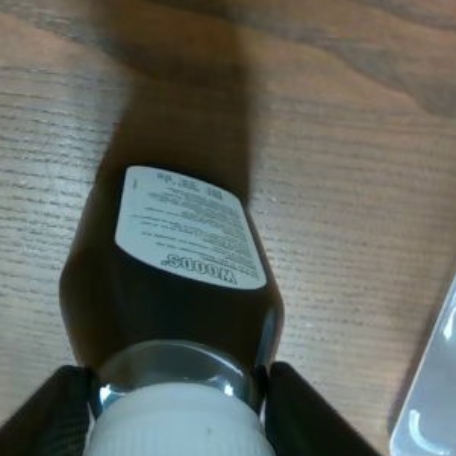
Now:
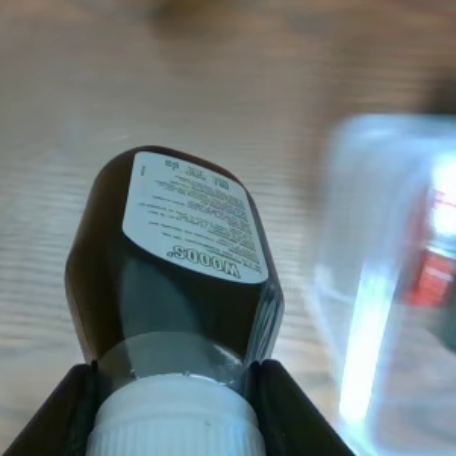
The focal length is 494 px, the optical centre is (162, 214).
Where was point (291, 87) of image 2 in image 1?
[416, 187]
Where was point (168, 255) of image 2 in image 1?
moved
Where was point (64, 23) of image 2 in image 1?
[86, 76]
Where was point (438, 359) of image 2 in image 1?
out of view
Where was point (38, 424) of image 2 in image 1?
on the gripper
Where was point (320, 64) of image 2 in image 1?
out of view
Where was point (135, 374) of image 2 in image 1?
on the gripper
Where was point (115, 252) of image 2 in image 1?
on the gripper
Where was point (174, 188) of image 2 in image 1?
moved
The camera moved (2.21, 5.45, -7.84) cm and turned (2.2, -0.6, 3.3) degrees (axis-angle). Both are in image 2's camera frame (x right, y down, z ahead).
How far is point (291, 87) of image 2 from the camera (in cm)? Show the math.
Same point in image 1: (416, 187)
Lens distortion: small
Without the rotation = (416, 187) rotated by (-2.2, 0.6, -3.3) degrees = (421, 191)
Parallax in x = 421 - 291 = 130 px
Pixels from centre = 421 - 162 = 259 px
Depth = (focal length · move right - pixels from centre · move ahead) / parallax = (494 · 2.21 - 259 · (-7.84)) / 130 = (1091.74 - (-2030.56)) / 130 = 3122.3 / 130 = 24.0 cm
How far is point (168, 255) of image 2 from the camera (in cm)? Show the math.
Same point in image 1: it moved, so can't triangulate
Depth by eye ≈ 10.3 cm
